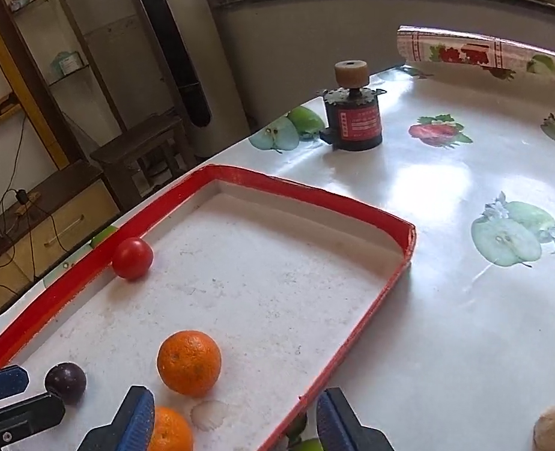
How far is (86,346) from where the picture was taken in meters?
0.230

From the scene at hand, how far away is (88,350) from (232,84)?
6.417ft

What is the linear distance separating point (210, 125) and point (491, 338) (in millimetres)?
1941

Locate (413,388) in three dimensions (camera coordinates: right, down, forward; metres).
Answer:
(0.076, 0.084, 0.177)

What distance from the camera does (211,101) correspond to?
75.35 inches

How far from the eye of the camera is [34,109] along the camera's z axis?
157.3cm

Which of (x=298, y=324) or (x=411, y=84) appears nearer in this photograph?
(x=298, y=324)

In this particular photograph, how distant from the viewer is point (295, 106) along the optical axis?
1985 mm

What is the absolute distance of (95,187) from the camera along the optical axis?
1612mm

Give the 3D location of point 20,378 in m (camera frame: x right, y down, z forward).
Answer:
(-0.160, 0.089, 0.174)

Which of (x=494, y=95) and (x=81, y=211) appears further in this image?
(x=81, y=211)

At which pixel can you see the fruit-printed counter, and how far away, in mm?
(492, 306), 206 mm

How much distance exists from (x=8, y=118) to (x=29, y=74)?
0.859ft

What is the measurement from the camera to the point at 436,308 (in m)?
0.215

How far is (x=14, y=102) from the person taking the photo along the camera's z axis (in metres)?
1.510

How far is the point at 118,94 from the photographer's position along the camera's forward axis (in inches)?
72.05

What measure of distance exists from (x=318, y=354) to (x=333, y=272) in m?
0.064

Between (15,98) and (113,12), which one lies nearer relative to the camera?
(15,98)
